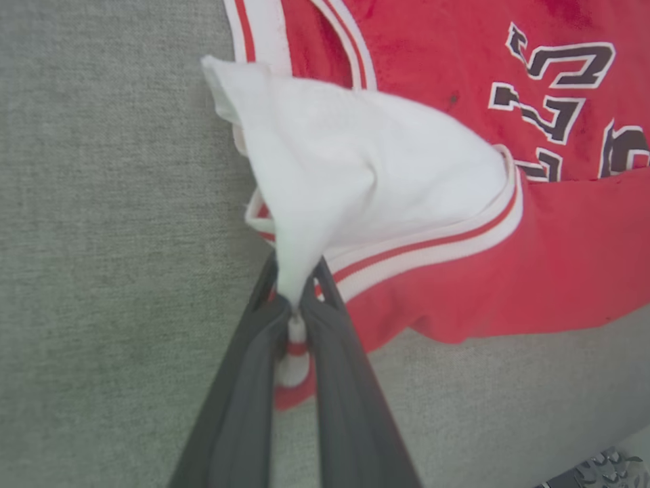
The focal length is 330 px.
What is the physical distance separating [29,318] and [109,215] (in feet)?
0.142

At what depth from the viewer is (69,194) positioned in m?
0.111

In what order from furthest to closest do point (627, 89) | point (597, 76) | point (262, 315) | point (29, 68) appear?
point (627, 89) > point (597, 76) > point (29, 68) > point (262, 315)

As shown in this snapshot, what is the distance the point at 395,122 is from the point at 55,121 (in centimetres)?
11.9

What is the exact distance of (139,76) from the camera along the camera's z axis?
120 mm

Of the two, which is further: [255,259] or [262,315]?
[255,259]

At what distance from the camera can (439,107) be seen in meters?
0.156

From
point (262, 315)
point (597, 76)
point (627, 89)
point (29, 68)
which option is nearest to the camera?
point (262, 315)

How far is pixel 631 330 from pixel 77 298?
1.020 ft

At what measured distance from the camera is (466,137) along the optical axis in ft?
0.394

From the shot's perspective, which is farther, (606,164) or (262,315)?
(606,164)

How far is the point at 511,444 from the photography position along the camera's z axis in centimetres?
18.8

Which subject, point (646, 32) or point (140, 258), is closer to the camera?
point (140, 258)

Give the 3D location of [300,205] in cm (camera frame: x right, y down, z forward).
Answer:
(-0.6, -1.0, 8.6)

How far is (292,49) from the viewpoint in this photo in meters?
0.136

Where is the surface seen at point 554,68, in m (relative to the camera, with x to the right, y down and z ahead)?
(0.130, -0.099, 0.184)

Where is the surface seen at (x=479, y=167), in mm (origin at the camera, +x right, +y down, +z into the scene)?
(55, -28, 121)

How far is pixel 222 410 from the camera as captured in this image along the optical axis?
57mm

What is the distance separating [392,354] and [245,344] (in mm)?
105

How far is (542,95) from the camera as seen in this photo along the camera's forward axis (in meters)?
0.184

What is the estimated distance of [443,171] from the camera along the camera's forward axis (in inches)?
4.46

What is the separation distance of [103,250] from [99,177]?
0.086 ft

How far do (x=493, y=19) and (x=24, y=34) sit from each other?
0.210 metres
